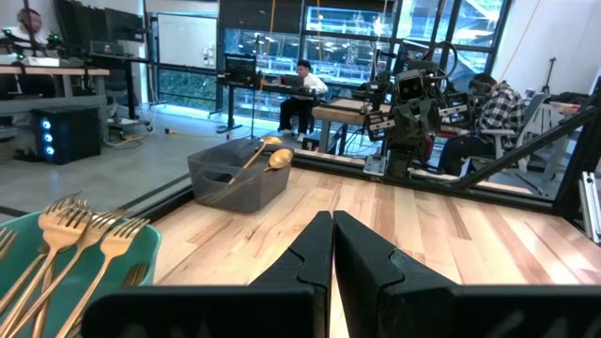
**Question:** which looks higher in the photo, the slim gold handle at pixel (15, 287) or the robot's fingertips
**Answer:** The robot's fingertips

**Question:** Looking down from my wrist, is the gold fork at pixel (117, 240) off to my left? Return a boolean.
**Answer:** True

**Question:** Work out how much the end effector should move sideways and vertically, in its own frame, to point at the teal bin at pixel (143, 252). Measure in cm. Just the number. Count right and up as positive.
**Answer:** (-16.8, -12.0)

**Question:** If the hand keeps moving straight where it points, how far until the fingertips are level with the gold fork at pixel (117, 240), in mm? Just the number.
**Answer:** 139

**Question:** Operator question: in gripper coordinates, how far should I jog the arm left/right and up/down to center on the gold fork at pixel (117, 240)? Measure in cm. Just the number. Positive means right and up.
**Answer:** (-17.9, -9.7)

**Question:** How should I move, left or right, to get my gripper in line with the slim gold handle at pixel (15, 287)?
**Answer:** left

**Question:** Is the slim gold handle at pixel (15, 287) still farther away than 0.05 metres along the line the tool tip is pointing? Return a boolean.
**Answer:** True

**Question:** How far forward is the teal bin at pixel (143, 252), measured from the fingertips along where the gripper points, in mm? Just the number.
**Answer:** 155

